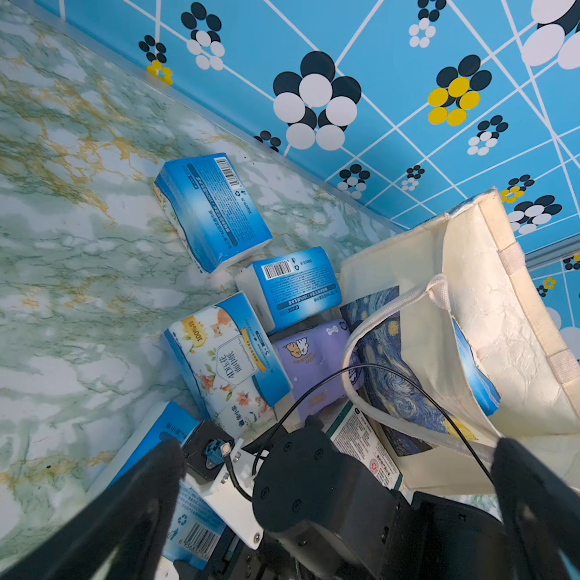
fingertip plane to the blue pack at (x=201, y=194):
34.5 cm
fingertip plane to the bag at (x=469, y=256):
36.8 cm
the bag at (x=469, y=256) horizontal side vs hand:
right
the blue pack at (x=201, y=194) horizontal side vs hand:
left
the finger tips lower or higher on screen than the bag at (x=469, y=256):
lower
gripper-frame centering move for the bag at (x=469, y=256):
19.9 cm to the right, 10.6 cm down
